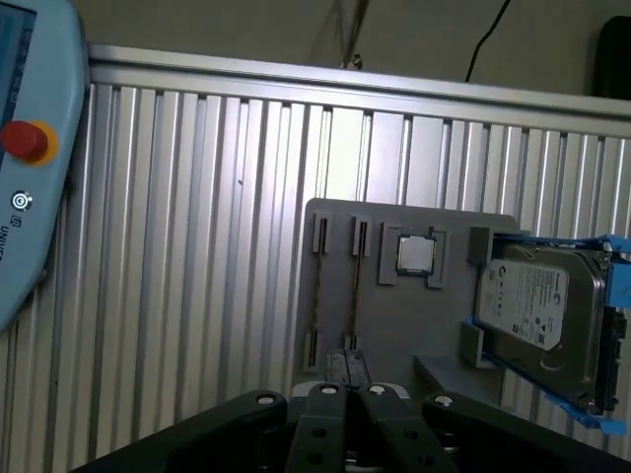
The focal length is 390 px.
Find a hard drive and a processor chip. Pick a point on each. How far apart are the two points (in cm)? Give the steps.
Hard drive: pixel (542, 315), depth ≈ 27.9 cm
Processor chip: pixel (414, 254), depth ≈ 36.1 cm
Gap in the image plane ≈ 8.3 cm
Depth gap = 36.1 − 27.9 = 8.2 cm
Straight-line distance = √(gap in the image plane² + depth gap²) = √(8.3² + 8.2²) = 11.7 cm
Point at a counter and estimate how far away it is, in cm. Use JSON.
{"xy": [198, 247], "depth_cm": 36.9}
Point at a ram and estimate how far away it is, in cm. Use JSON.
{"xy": [354, 297], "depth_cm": 36.8}
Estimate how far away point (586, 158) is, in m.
0.385
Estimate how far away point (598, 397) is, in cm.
23.3
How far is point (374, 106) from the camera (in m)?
0.373
